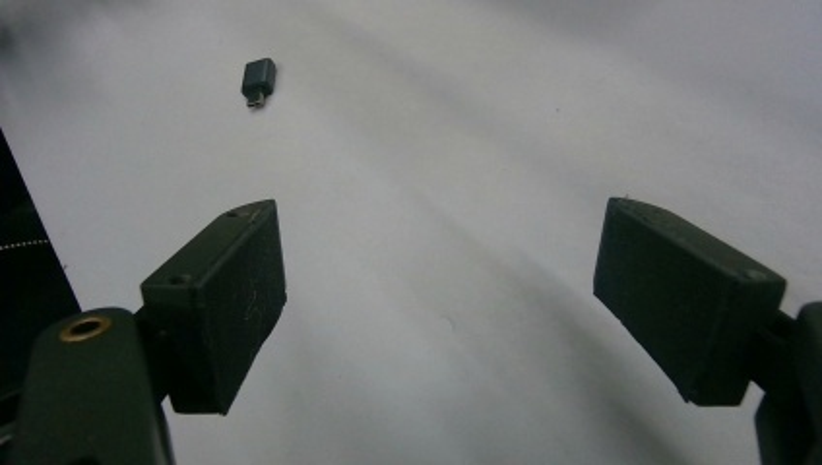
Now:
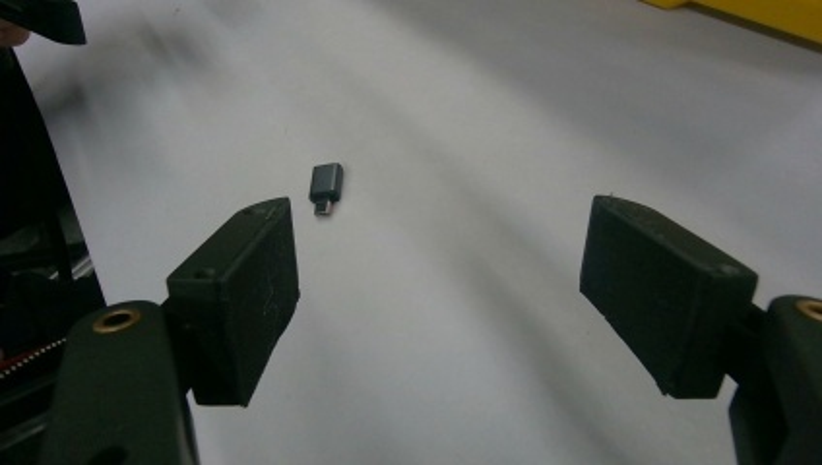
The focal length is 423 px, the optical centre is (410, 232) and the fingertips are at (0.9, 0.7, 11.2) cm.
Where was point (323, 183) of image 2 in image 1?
[255, 77]
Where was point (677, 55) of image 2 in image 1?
out of view
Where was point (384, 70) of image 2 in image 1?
out of view
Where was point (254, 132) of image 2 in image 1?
[190, 48]
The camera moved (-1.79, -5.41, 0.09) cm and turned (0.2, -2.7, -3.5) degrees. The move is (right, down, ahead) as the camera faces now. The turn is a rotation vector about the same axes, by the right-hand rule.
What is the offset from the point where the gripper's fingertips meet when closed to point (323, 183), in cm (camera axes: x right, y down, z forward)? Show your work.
Same point in image 1: (255, 77)
Lens distortion: small
Without the rotation = (255, 77) rotated by (-0.2, 2.7, 3.5) degrees = (287, 73)
Parallax in y = 73 - 183 = -110 px
Pixels from centre = 73 - 232 = -159 px
Depth = (focal length * move down - pixels from centre * move ahead) / parallax = (423 * (-5.41) - (-159) * 0.09) / (-110) = (-2288.43 - (-14.31)) / (-110) = -2274.12 / (-110) = 20.7 cm
Right of the camera = (x - centre x) * depth / focal length = (323 - 410) * 20.7 / 423 = -4.3 cm
Down from the camera = (y - centre y) * depth / focal length = (183 - 232) * 20.7 / 423 = -2.4 cm
Offset = (right, down, depth) - fingertips = (-4.3, -2.4, 20.7) - (0.9, 0.7, 11.2) = (-5.2, -3.1, 9.5) cm
If I closed now, would that point be between the fingertips? no
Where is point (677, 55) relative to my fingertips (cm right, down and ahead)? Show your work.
Same point in image 1: out of view, so can't triangulate
Estimated depth ~ 18.4 cm
Right of the camera ~ 11.8 cm
Down from the camera ~ -7.8 cm
Offset = (right, down, depth) - fingertips = (11.8, -7.8, 18.4) - (0.9, 0.7, 11.2) = (10.9, -8.5, 7.2) cm
If I closed now, would that point be between the fingertips? no
